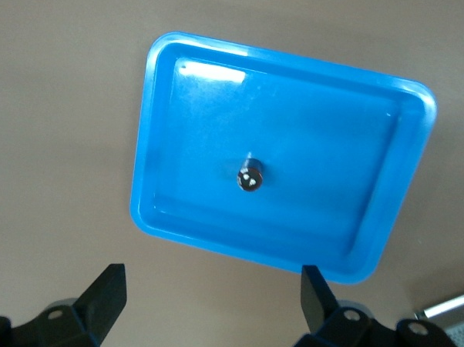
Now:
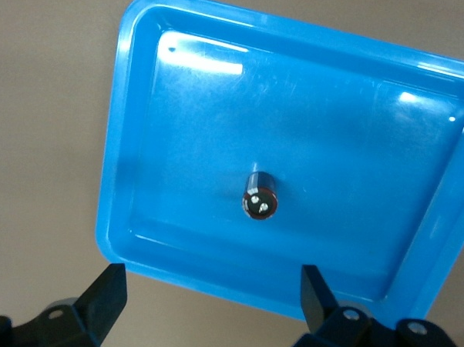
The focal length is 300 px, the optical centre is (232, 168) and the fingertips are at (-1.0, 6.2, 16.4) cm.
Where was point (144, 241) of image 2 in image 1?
[165, 215]
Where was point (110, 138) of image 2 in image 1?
[140, 136]
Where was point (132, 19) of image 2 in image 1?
[156, 51]
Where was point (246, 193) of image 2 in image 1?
[239, 172]
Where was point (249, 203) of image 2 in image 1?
[242, 180]
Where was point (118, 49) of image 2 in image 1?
[146, 72]
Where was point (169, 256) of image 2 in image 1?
[184, 224]
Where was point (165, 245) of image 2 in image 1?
[180, 216]
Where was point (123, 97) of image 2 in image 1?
[150, 106]
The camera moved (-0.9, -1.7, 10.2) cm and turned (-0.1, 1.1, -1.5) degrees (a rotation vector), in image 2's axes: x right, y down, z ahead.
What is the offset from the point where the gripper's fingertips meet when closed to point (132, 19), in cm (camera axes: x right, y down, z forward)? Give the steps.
Same point in image 1: (156, 51)
Lens distortion: small
With the camera's turn undone = (156, 51) rotated by (0.1, -1.1, 1.5) degrees = (153, 48)
Disparity in y = 48 - 19 = 29 px
Pixels from centre = 48 - 168 = -120 px
Depth = (focal length * move down - pixels from centre * move ahead) / disparity = (300 * (-1.7) - (-120) * 10.2) / 29 = (-510 - (-1224)) / 29 = 714 / 29 = 24.6 cm
Right of the camera: about -8.3 cm
Down from the camera: about -12.4 cm
Offset = (right, down, depth) - fingertips = (-8.3, -12.4, 24.6) - (-1.0, 6.2, 16.4) = (-7.3, -18.6, 8.2) cm
Between the fingers? no
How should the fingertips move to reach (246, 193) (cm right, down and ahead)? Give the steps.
Same point in image 1: (239, 172)
Lens distortion: small
With the camera's turn undone = (239, 172) rotated by (0.1, -1.1, 1.5) degrees = (233, 172)
Disparity in y = 172 - 193 = -21 px
Pixels from centre = 172 - 168 = 4 px
Depth = (focal length * move down - pixels from centre * move ahead) / disparity = (300 * (-1.7) - 4 * 10.2) / (-21) = (-510 - 40.8) / (-21) = -550.8 / (-21) = 26.2 cm
Right of the camera = (x - centre x) * depth / focal length = (246 - 232) * 26.2 / 300 = 1.2 cm
Down from the camera = (y - centre y) * depth / focal length = (193 - 168) * 26.2 / 300 = 2.2 cm
Offset = (right, down, depth) - fingertips = (1.2, 2.2, 26.2) - (-1.0, 6.2, 16.4) = (2.2, -4.0, 9.8) cm
Between the fingers? no
